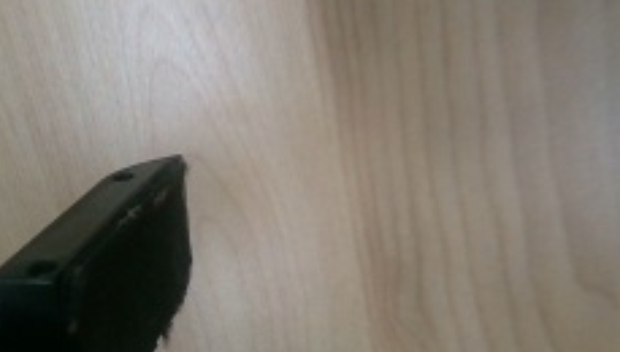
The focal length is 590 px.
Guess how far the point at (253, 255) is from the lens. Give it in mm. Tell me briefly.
It's roughly 197 mm from the lens.
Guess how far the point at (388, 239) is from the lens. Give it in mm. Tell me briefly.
It's roughly 192 mm from the lens.
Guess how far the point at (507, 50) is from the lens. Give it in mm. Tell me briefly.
It's roughly 169 mm from the lens.
